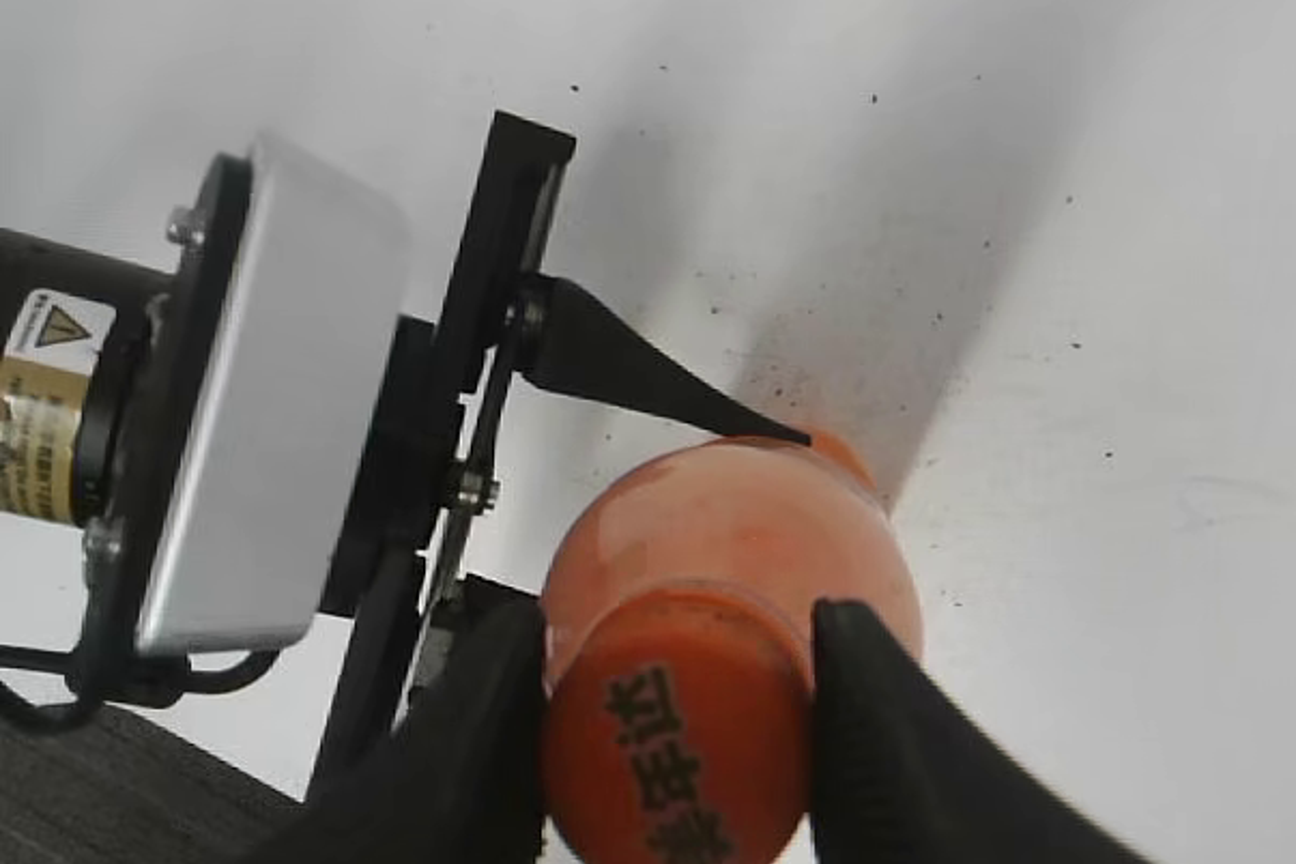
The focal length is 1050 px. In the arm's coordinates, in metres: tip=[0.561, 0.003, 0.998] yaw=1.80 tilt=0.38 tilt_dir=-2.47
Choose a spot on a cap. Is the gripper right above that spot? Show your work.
Cap: at (669, 761)
Where the gripper would land: (682, 685)
Error right in the image ≈ 0.001 m
Error up in the image ≈ -0.004 m
Image right, in the arm's axes = (cos(yaw), sin(yaw)) = (cos(1.80), sin(1.80)) = (-0.227, 0.974)
Image up, in the arm's axes = (-sin(yaw), cos(yaw)) = (-0.974, -0.227)
Move = error right × image right + error up × image up = 0.001 × (-0.227, 0.974) + (-0.004) × (-0.974, -0.227) = (0.004, 0.002) m
Goal = tip + move = (0.561, 0.003) + (0.004, 0.002) = (0.565, 0.005) m
Distance to move = √(0.004² + 0.002²) = 0.004 m
Lined up (within 0.02 m)? 0.004 < 0.02, so yes
